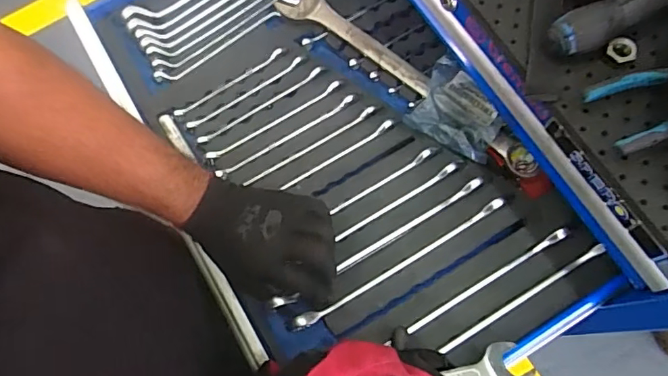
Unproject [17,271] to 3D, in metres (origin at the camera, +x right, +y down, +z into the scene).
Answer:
(-0.149, 0.039, 0.238)

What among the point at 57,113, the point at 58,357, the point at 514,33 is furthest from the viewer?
the point at 514,33

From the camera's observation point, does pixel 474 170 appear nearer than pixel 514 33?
No

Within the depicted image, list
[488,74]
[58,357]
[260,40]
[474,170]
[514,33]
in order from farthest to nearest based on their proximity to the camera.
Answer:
[260,40] → [474,170] → [488,74] → [514,33] → [58,357]

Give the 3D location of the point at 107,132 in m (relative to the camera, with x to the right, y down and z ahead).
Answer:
(-0.172, -0.042, 0.384)

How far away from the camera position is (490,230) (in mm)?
528

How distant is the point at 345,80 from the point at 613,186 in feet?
1.014

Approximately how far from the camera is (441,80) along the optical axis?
1.847 ft

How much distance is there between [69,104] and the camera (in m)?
0.354

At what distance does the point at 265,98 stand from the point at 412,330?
305mm

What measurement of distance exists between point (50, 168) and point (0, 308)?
0.561ft

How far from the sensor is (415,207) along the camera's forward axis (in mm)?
536

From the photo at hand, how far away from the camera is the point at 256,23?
62.2 centimetres

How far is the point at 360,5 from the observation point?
0.620m

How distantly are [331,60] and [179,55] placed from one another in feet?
0.602

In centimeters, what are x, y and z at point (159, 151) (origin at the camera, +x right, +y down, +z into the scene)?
(-14.7, -3.1, 42.6)

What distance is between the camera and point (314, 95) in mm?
581

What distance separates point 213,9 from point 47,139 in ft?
1.085

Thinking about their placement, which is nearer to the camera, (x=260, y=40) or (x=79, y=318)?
(x=79, y=318)

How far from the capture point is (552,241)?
1.681ft

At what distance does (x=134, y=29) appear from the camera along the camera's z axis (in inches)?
24.20

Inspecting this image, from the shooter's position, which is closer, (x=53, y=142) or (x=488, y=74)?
(x=53, y=142)

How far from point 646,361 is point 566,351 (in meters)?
0.222
